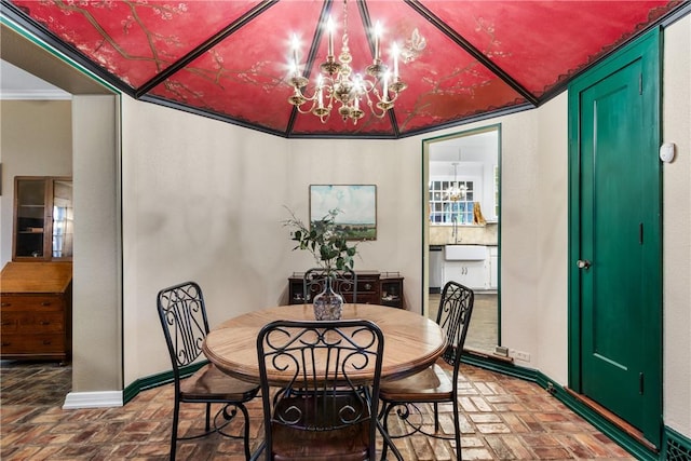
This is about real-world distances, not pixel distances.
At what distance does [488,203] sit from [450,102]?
442cm

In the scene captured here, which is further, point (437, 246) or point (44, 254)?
point (437, 246)

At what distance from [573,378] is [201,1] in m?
3.69

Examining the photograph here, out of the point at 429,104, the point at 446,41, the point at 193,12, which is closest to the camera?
the point at 193,12

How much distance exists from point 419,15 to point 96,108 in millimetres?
2517

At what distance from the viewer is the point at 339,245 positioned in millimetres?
1825

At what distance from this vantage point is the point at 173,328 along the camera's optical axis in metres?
2.77

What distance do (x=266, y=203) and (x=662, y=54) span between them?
127 inches

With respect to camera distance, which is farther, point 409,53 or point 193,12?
point 409,53

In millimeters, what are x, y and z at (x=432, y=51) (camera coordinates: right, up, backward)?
(719, 1483, -2650)

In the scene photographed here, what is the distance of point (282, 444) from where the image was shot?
1.29 m

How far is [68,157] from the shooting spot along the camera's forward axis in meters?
3.48

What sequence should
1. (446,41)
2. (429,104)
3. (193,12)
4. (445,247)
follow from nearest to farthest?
(193,12) < (446,41) < (429,104) < (445,247)

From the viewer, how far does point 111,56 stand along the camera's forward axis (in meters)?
2.21

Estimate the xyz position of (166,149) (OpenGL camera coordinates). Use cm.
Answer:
(-156, 71, -279)

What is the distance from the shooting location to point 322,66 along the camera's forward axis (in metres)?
1.64

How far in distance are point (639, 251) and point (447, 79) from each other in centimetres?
195

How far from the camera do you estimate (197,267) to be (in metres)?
2.98

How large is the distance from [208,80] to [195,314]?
2.11 meters

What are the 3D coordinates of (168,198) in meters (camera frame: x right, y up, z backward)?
(-1.55, 0.28, -2.80)

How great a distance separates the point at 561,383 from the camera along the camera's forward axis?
2.47 m

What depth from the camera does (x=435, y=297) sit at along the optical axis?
6180 millimetres

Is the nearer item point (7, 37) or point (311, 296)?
point (7, 37)
